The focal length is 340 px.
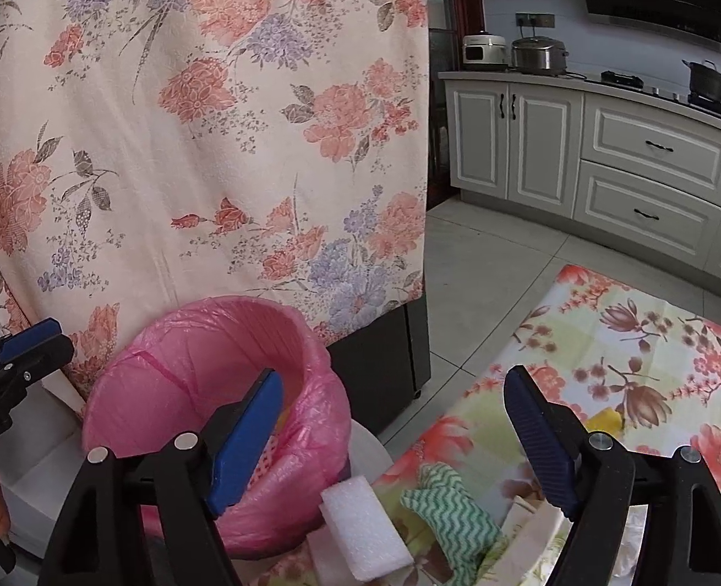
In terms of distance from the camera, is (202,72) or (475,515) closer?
(475,515)

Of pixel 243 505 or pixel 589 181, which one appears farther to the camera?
pixel 589 181

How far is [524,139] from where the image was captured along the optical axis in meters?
1.38

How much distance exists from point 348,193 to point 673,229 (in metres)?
1.46

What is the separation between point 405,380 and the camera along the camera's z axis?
0.86 meters

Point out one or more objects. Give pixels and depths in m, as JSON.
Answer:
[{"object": "white foam block", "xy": [365, 534], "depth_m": 0.136}, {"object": "green cloth", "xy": [458, 522], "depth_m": 0.166}]

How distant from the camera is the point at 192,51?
0.25m

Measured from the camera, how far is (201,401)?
36.2 cm

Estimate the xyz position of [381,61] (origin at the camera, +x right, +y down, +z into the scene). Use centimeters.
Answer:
(2.3, -34.1, 41.7)

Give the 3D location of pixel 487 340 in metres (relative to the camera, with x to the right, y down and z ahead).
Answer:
(0.429, 0.164, 1.086)

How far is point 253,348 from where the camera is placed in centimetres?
35.4

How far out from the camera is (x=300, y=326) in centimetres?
27.1

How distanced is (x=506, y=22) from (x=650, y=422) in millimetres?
2264

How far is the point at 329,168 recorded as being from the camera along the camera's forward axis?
0.45 m

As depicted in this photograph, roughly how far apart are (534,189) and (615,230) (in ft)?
1.53

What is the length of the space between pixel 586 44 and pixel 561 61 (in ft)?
1.00

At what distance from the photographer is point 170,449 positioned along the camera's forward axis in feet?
0.23

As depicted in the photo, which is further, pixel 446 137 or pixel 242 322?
pixel 446 137
